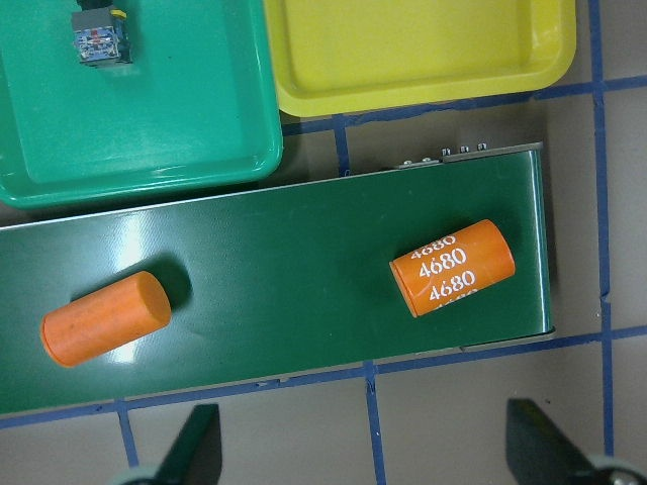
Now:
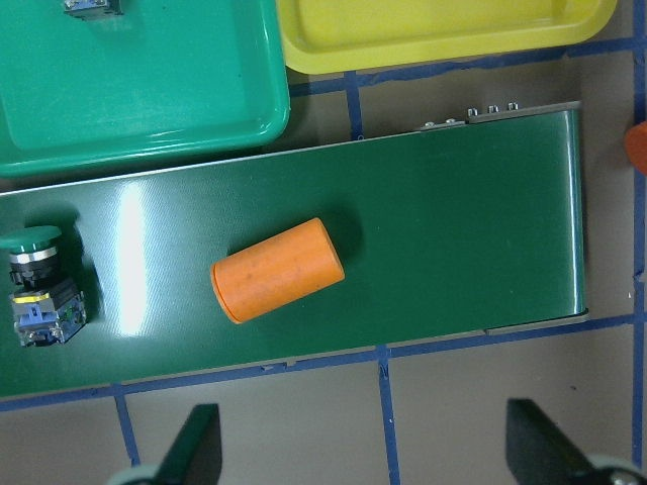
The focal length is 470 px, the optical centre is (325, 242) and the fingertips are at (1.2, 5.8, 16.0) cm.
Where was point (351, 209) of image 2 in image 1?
[338, 239]
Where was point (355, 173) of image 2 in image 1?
[341, 207]
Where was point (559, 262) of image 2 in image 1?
[527, 285]
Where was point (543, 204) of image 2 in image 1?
[511, 235]
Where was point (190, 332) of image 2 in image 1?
[190, 352]
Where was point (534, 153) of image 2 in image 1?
[502, 190]
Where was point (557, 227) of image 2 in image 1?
[524, 254]
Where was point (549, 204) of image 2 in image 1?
[516, 235]
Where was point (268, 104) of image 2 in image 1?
[263, 143]
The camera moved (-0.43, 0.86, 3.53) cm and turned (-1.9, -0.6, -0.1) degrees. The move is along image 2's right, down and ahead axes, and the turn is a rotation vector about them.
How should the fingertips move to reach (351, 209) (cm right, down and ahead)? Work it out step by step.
Same point in image 1: (338, 239)
Lens distortion: small
With the camera's turn undone = (338, 239) rotated by (1.9, 0.6, 0.1) degrees = (343, 223)
Shift in y = 223 - 209 = 14 px
Pixels from centre = 223 - 242 = -19 px
Depth = (focal length * move down - pixels from centre * move ahead) / shift = (470 * 0.86 - (-19) * 3.53) / 14 = (404.2 - (-67.07)) / 14 = 471.27 / 14 = 33.7 cm
Right of the camera = (x - centre x) * depth / focal length = (351 - 325) * 33.7 / 470 = 1.9 cm
Down from the camera = (y - centre y) * depth / focal length = (209 - 242) * 33.7 / 470 = -2.4 cm
Offset = (right, down, depth) - fingertips = (1.9, -2.4, 33.7) - (1.2, 5.8, 16.0) = (0.7, -8.2, 17.7) cm
Is that point where the fingertips would close? no
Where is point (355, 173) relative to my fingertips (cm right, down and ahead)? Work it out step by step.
Same point in image 1: (341, 207)
Lens distortion: small
With the camera's turn undone = (341, 207) rotated by (1.9, 0.6, 0.1) degrees = (346, 191)
Shift in y = 191 - 173 = 18 px
Pixels from centre = 191 - 242 = -51 px
Depth = (focal length * move down - pixels from centre * move ahead) / shift = (470 * 0.86 - (-51) * 3.53) / 18 = (404.2 - (-180.03)) / 18 = 584.23 / 18 = 32.5 cm
Right of the camera = (x - centre x) * depth / focal length = (355 - 325) * 32.5 / 470 = 2.1 cm
Down from the camera = (y - centre y) * depth / focal length = (173 - 242) * 32.5 / 470 = -4.8 cm
Offset = (right, down, depth) - fingertips = (2.1, -4.8, 32.5) - (1.2, 5.8, 16.0) = (0.9, -10.6, 16.5) cm
Is that point where the fingertips would close? no
